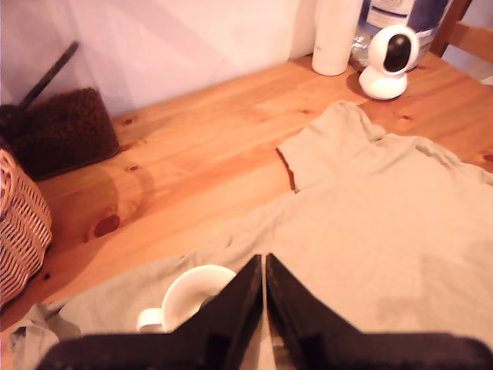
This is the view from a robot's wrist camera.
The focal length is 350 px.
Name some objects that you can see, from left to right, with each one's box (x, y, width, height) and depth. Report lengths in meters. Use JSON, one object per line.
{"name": "wicker basket", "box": [0, 150, 52, 158], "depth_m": 0.386}
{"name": "beige cloth", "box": [10, 102, 483, 267], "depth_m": 0.458}
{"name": "black stick", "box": [18, 42, 61, 68], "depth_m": 0.484}
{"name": "white mug", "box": [137, 265, 99, 67], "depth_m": 0.345}
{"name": "white cylinder", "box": [312, 0, 51, 76], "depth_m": 0.612}
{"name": "white security camera", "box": [359, 25, 60, 75], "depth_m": 0.578}
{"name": "wooden chair", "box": [431, 0, 62, 63], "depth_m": 0.759}

